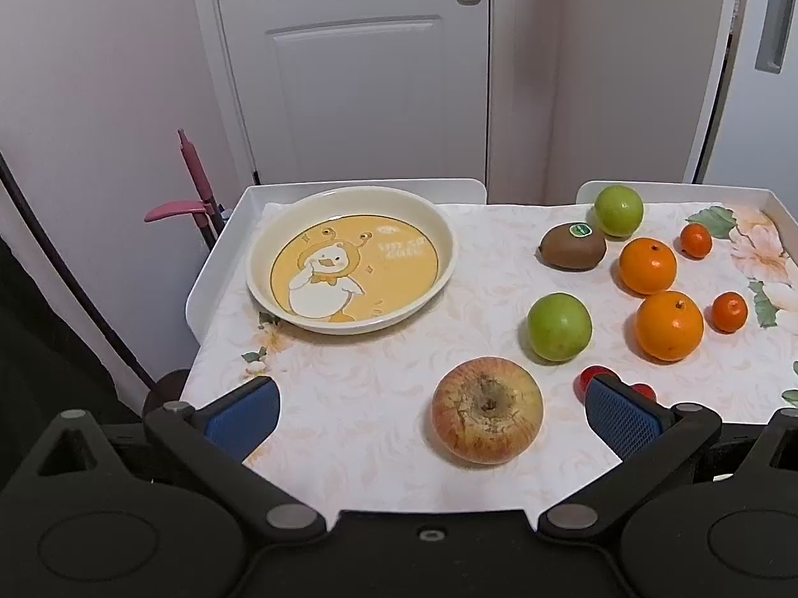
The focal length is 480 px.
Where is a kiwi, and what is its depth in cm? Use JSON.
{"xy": [571, 246], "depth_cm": 44.0}
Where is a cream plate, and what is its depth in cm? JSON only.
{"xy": [348, 260], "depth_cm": 46.8}
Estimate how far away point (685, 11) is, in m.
0.503
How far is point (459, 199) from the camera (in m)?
0.527
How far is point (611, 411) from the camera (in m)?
0.122
